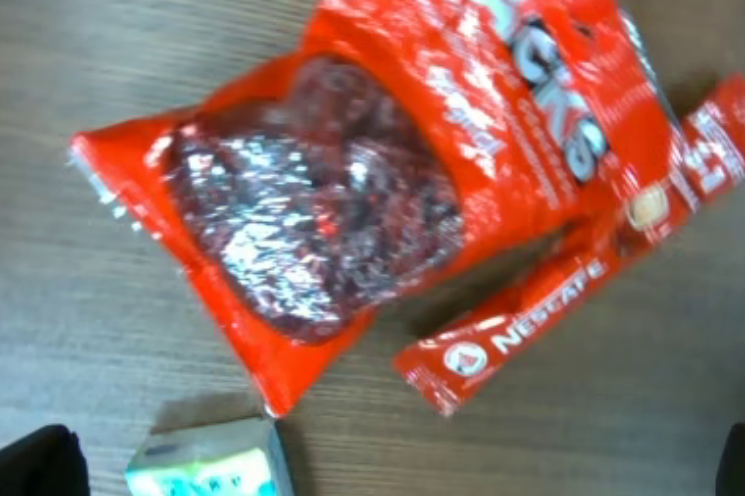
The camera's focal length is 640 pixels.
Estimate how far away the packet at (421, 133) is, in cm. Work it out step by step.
Physical size: about 15.4 cm
Opposite edges: (196, 288), (615, 1)
Apparent size = sqrt((615 - 196)^2 + (288 - 1)^2) = 508 px
Depth = focal length * physical size / apparent size = 640 * 15.4 / 508 = 19.4 cm
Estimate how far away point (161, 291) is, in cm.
23.0
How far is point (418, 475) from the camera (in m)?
0.257
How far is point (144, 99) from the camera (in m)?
0.212
